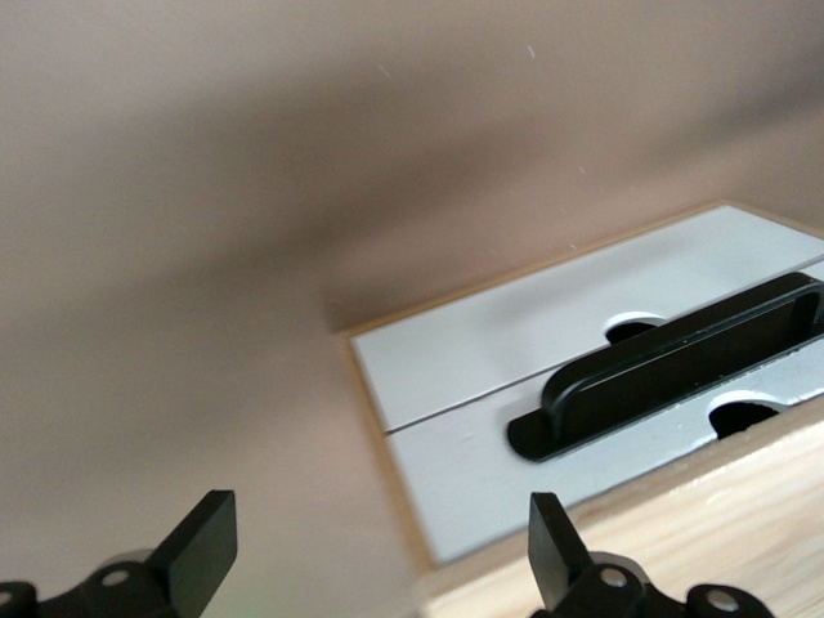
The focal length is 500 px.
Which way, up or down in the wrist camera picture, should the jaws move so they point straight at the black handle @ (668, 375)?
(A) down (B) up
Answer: B
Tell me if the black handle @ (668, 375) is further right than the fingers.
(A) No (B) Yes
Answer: B
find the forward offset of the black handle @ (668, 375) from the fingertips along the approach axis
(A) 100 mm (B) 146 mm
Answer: A
